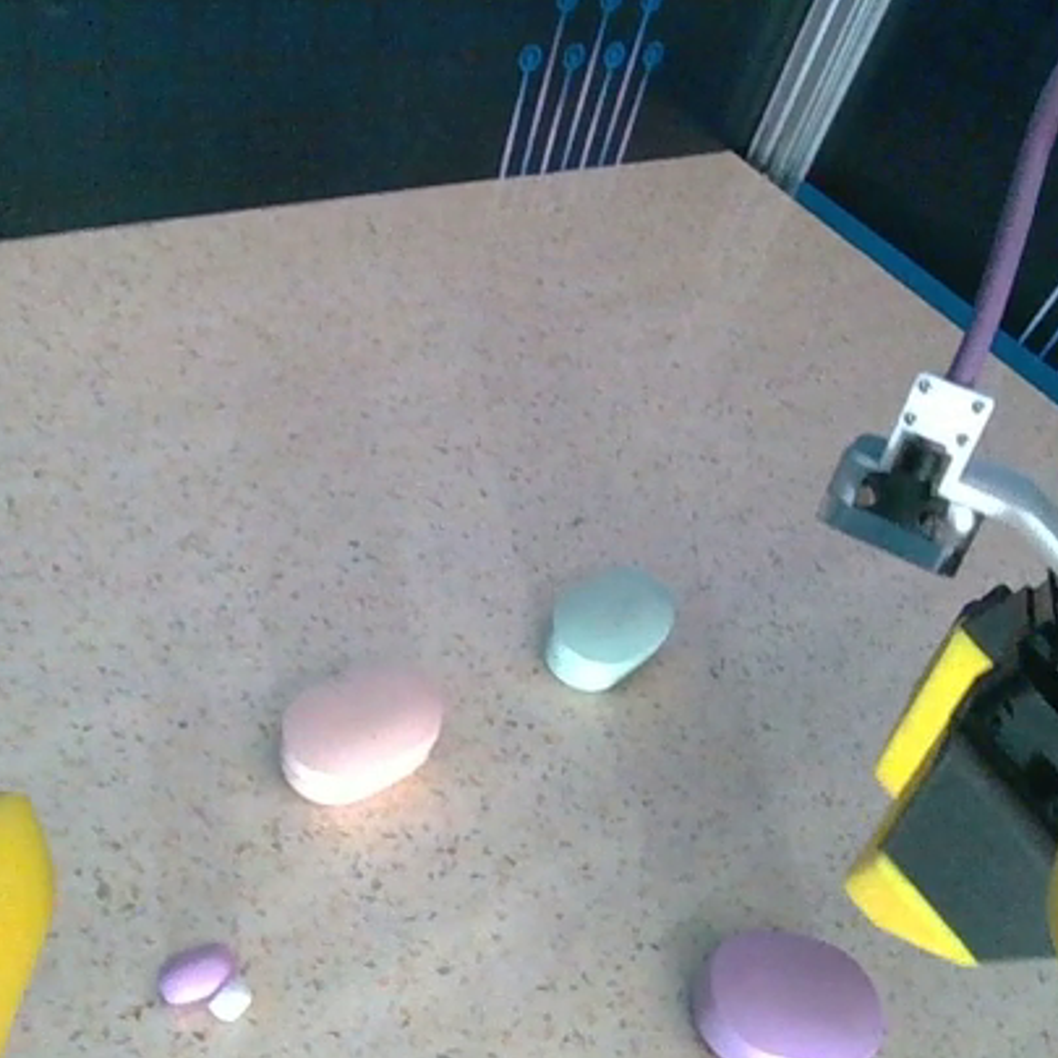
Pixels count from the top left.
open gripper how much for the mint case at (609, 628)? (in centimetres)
Approximately 4.4 centimetres.
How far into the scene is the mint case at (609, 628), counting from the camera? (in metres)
Approximately 0.413 metres.
